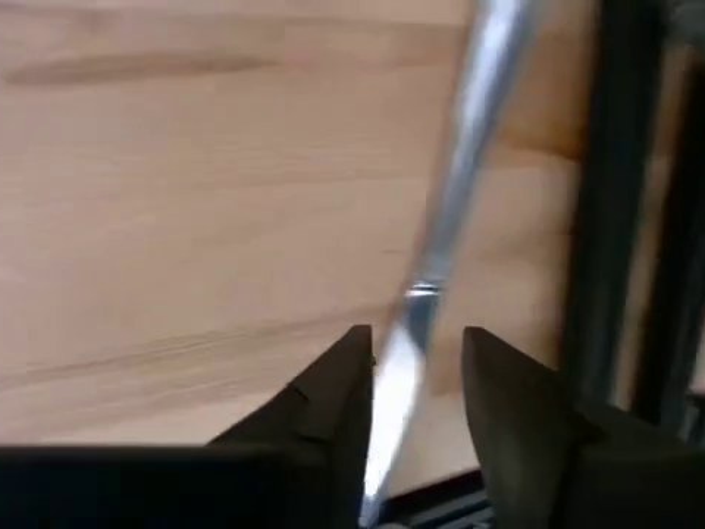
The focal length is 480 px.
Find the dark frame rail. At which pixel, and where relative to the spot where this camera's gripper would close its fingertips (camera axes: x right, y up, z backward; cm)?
(614, 206), offset (8.7, 4.2, -7.5)

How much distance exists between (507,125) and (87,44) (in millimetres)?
134

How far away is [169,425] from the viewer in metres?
0.164

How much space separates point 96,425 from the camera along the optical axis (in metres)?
0.155

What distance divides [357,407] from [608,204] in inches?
6.16

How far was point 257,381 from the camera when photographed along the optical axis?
0.171 metres

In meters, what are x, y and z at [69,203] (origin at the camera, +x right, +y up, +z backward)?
(-0.077, 0.017, -0.134)

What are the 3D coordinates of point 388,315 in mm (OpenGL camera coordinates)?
(14, -19, -181)

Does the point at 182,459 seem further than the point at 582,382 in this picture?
No

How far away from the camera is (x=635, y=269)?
0.225m

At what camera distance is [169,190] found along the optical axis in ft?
0.465

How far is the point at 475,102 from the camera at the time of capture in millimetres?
166

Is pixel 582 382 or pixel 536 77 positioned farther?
pixel 582 382

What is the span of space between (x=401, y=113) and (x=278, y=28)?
4.6cm

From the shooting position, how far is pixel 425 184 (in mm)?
169

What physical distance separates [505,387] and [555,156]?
137 mm

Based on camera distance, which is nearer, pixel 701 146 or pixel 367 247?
pixel 367 247

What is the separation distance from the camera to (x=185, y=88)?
135 millimetres
